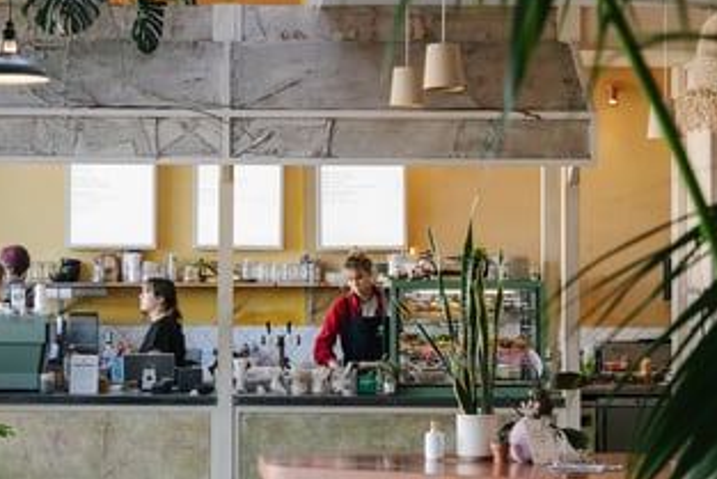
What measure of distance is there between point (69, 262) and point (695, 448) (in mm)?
11848

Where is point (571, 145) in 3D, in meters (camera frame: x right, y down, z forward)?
(1.21, -0.54, 11.45)

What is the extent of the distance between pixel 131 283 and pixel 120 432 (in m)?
3.41

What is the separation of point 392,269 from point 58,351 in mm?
2343

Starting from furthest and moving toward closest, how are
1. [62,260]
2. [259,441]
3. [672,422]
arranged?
1. [62,260]
2. [259,441]
3. [672,422]

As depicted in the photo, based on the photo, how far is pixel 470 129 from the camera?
37.5 feet

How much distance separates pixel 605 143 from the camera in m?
15.3

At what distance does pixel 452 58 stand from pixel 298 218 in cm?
536

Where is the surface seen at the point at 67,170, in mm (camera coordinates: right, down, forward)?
(-2204, -521, 14969)

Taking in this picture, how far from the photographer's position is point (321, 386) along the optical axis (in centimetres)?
1160

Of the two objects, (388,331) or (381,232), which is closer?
(388,331)

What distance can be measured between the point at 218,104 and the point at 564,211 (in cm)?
214

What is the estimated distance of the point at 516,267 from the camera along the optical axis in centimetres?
1283

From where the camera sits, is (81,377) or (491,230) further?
(491,230)

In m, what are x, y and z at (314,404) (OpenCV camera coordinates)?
(-0.25, 0.94, 11.32)

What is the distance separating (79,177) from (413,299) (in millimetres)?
3578

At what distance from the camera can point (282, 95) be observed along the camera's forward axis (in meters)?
11.4

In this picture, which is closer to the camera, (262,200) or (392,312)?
(392,312)

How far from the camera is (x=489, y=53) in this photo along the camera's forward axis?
1152cm

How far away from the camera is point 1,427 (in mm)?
11036

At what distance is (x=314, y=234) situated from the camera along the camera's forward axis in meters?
15.0

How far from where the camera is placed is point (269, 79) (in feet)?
37.3

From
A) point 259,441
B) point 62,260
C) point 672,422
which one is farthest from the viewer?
point 62,260
